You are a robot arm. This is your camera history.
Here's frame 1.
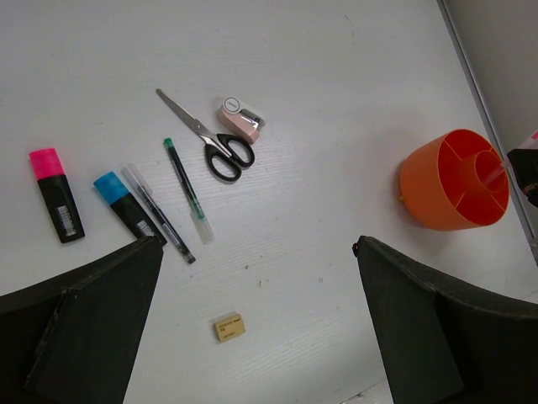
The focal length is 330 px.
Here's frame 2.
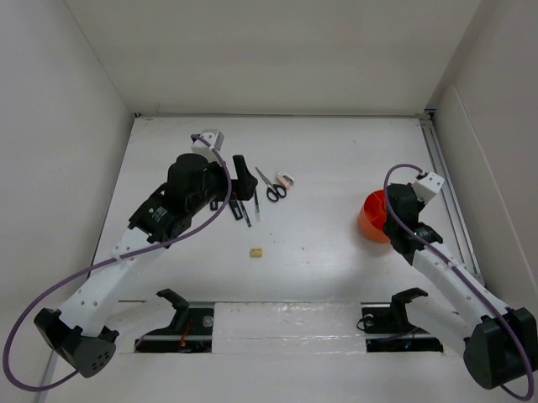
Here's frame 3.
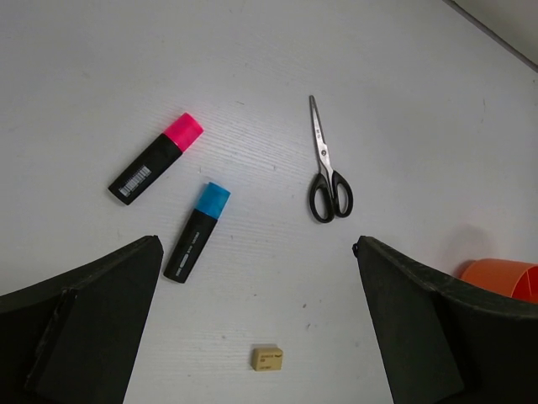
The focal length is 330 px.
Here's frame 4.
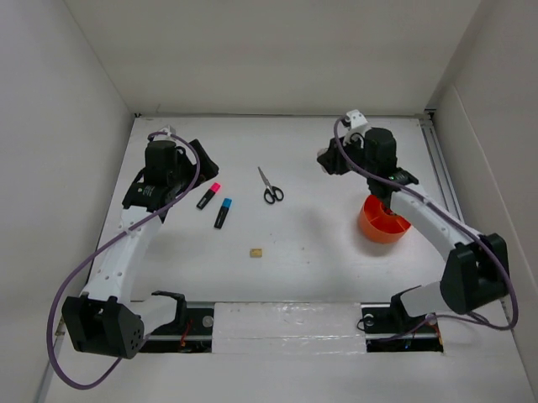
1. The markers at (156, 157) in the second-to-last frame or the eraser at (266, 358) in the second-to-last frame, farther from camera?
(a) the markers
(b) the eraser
(b)
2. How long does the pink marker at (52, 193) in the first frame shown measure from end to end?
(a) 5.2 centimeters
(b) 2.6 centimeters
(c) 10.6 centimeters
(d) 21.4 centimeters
(c)
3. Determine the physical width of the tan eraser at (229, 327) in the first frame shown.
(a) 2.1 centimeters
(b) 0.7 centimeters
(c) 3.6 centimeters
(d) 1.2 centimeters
(c)
